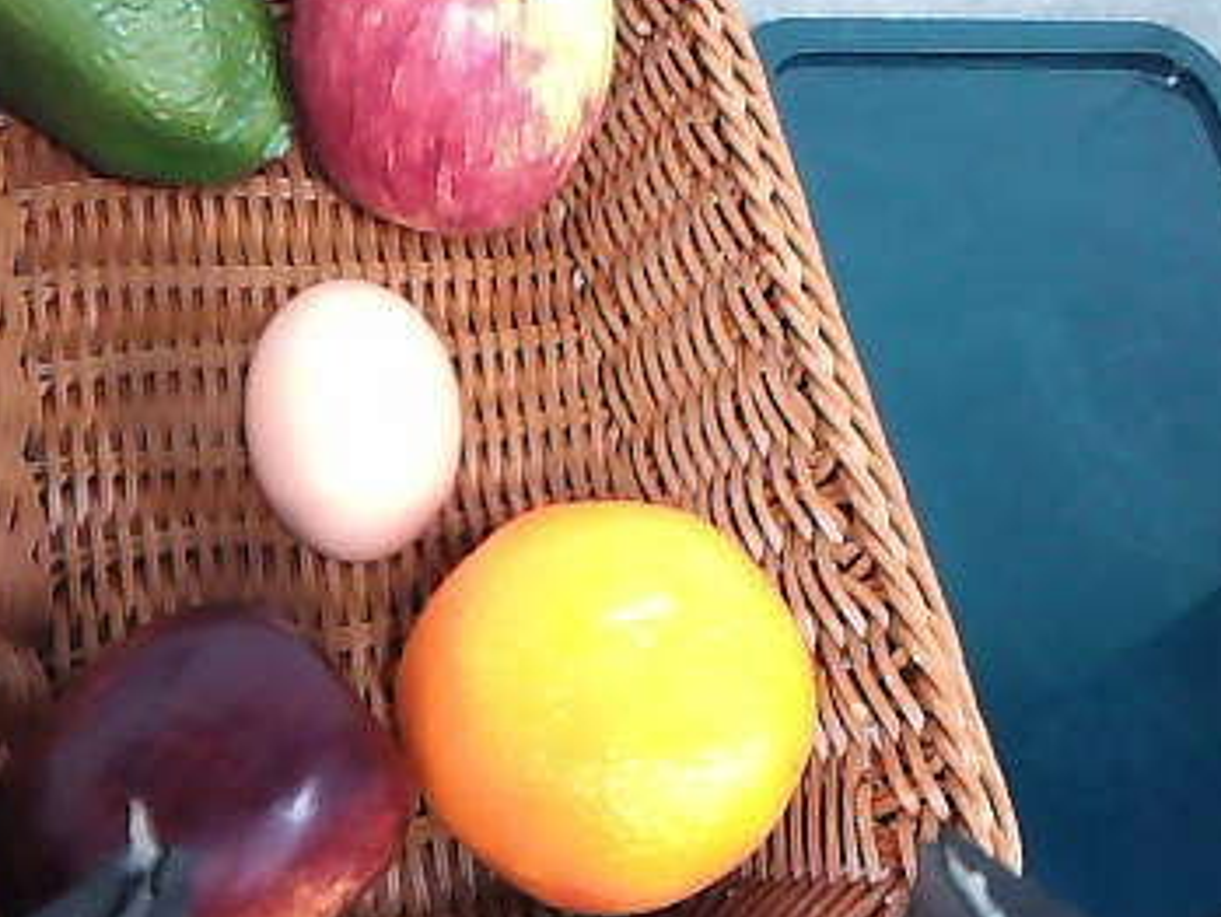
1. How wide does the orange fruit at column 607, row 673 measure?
7.3 cm
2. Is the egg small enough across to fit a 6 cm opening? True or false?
True
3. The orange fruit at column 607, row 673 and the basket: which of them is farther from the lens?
The basket
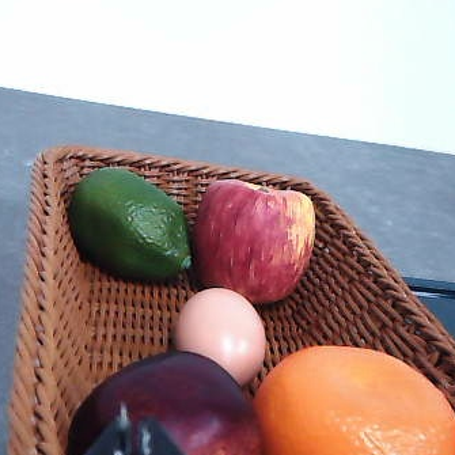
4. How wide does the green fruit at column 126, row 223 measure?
5.6 cm
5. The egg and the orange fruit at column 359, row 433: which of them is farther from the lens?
The egg
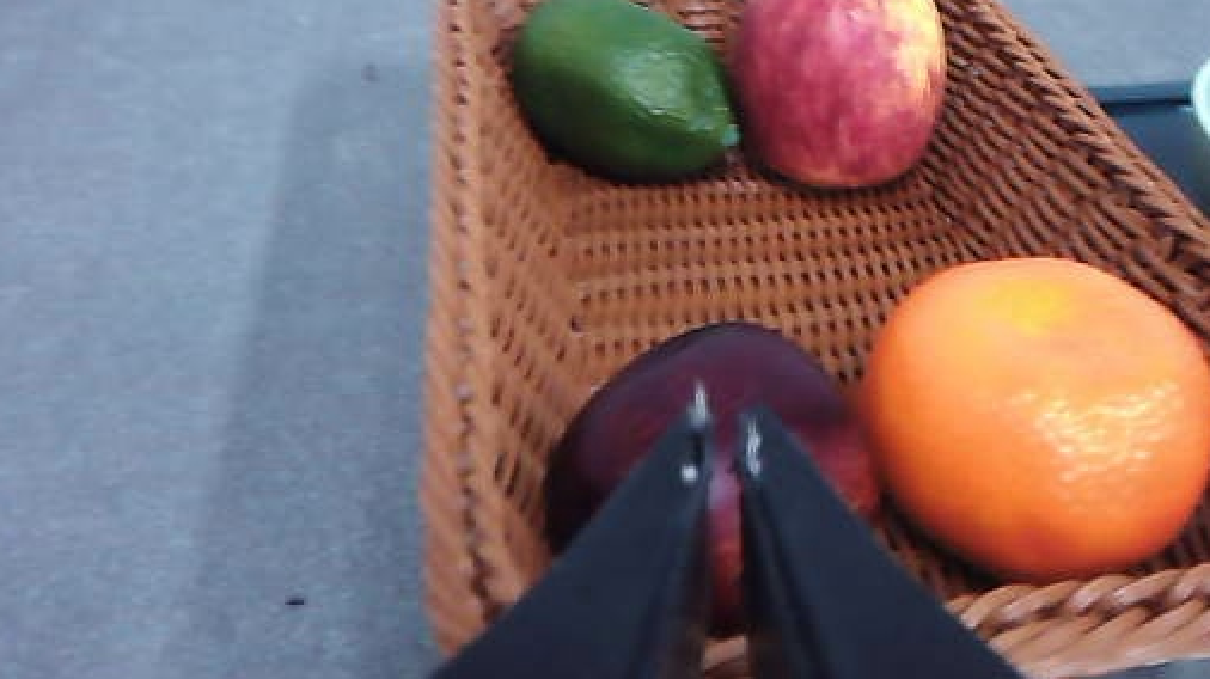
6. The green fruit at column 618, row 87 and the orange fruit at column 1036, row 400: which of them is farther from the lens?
The green fruit
